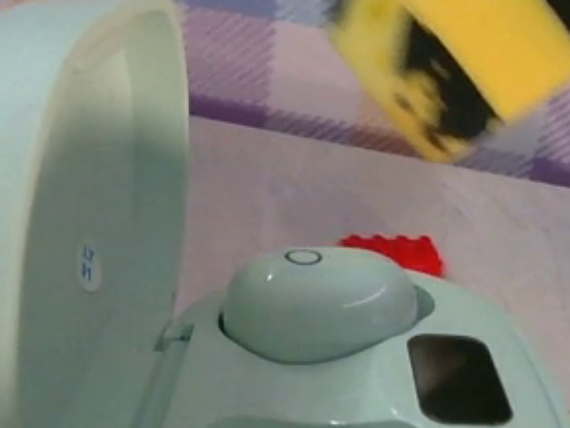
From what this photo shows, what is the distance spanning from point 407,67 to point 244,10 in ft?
2.042

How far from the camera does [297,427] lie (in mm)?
69

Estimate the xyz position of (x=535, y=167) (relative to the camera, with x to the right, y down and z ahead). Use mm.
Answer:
(243, -45, 730)

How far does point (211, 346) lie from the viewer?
8.1 centimetres

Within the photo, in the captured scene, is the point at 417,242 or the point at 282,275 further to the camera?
the point at 417,242

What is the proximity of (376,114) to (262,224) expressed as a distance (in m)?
0.243

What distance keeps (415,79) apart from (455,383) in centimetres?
6.4

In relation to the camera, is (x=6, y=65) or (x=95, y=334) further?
(x=95, y=334)

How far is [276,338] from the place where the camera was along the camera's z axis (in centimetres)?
8.1

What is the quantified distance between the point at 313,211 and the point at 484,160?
0.242 m

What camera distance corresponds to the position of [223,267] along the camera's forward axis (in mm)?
501

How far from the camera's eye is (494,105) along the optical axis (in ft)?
0.444

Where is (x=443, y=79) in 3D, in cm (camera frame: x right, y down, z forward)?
(2.7, -2.3, 12.9)

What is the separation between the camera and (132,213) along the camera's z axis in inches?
3.50

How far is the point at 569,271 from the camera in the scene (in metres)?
0.534

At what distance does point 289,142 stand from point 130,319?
585mm

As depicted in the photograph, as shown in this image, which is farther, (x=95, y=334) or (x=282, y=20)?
(x=282, y=20)

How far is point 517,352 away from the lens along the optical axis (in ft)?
0.261

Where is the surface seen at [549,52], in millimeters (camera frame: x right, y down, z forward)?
(54, -33, 151)

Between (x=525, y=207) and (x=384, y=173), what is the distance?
118mm

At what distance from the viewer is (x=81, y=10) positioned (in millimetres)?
63

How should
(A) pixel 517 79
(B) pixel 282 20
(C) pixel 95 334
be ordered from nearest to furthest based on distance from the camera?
(C) pixel 95 334
(A) pixel 517 79
(B) pixel 282 20

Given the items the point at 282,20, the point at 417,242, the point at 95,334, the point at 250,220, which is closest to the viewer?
the point at 95,334
